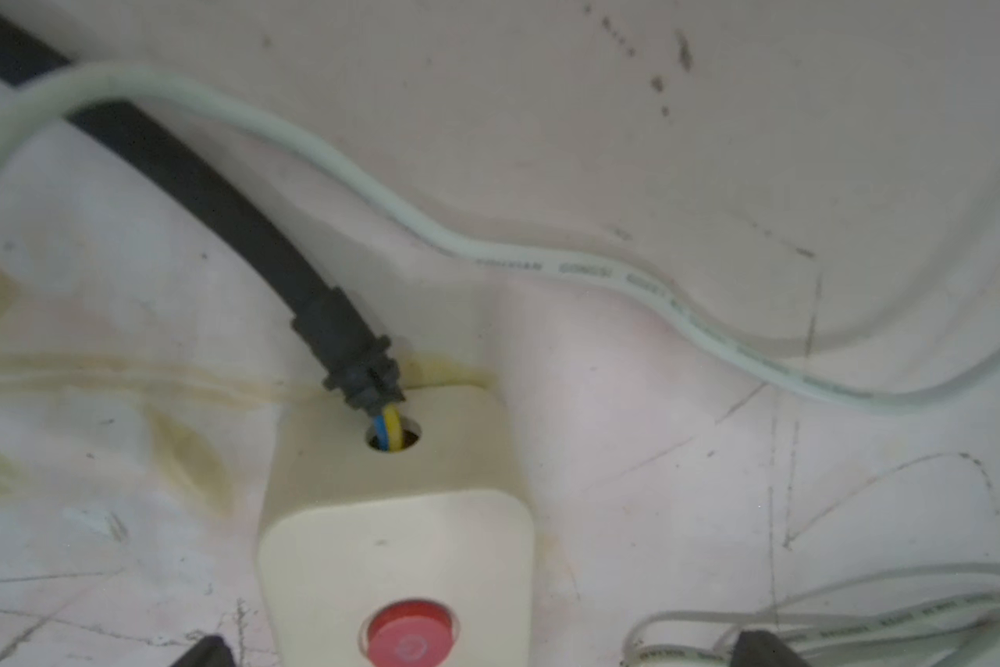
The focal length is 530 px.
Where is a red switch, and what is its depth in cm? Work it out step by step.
Position in the image: (409, 636)
Edge pixels: (366, 645), (453, 630)
Size in pixels = √((453 - 366)² + (645 - 630)²) = 88 px
Real size ≈ 1.6 cm
Distance = focal length · real size / size in pixels = 530 · 1.6 / 88 = 9.6 cm
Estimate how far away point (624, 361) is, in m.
0.108
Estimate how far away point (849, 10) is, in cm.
8.7
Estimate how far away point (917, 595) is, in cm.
16.3
